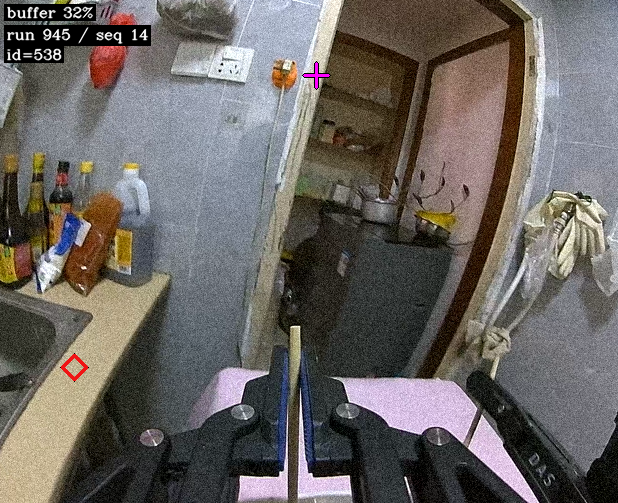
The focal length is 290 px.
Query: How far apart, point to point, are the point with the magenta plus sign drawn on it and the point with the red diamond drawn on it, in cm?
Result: 71.5
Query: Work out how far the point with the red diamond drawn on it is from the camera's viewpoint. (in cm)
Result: 28.0
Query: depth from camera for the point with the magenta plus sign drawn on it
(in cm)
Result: 58.2
